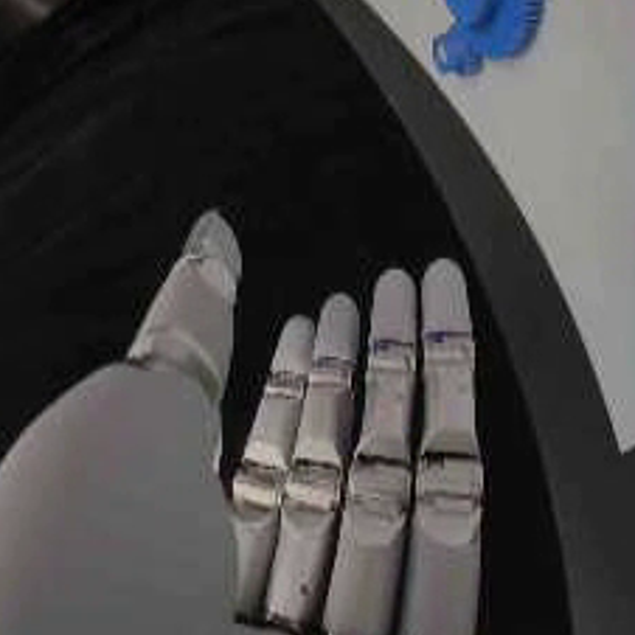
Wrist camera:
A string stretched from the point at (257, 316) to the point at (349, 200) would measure 24.8 centimeters.
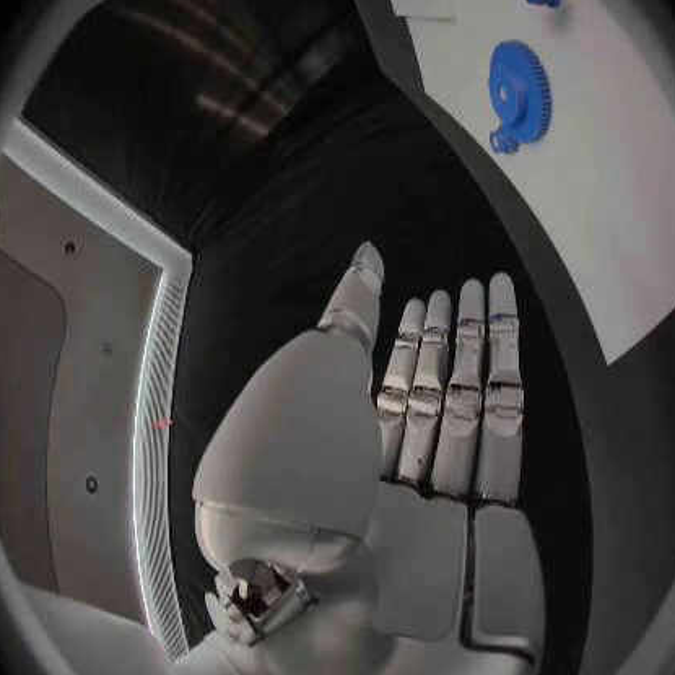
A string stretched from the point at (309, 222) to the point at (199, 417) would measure 102.1 centimeters.
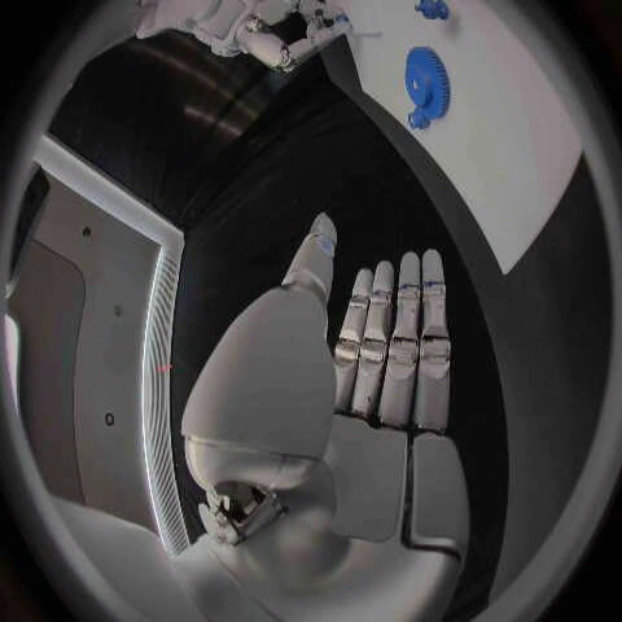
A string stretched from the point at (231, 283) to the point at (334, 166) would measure 78.5 centimeters.
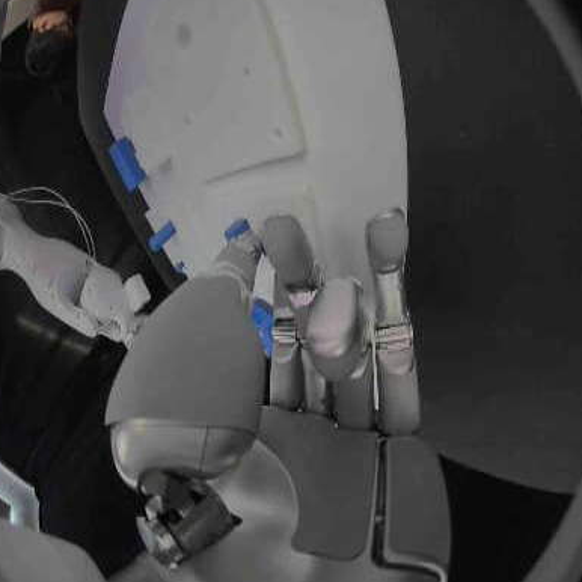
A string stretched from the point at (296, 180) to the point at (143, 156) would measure 19.6 centimeters.
